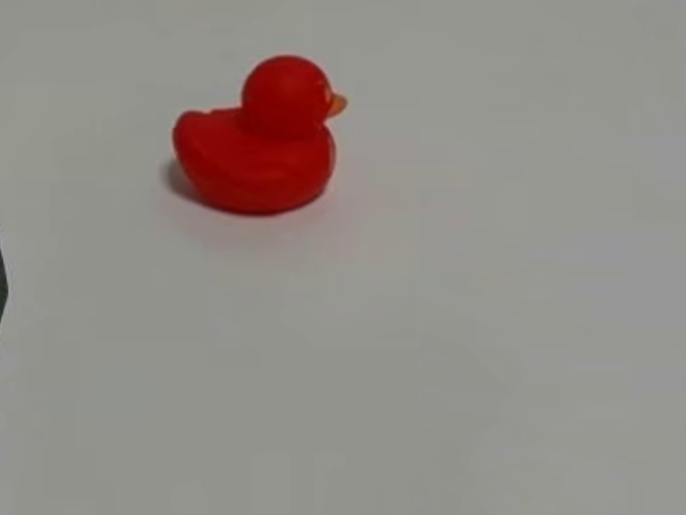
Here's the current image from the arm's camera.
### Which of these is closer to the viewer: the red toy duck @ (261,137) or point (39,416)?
point (39,416)

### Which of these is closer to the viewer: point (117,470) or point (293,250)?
point (117,470)

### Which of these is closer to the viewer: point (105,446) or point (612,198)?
point (105,446)

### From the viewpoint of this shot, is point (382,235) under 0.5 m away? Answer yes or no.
yes

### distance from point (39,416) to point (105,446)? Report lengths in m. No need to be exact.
approx. 0.02 m

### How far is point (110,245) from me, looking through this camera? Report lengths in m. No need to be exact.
approx. 0.33 m

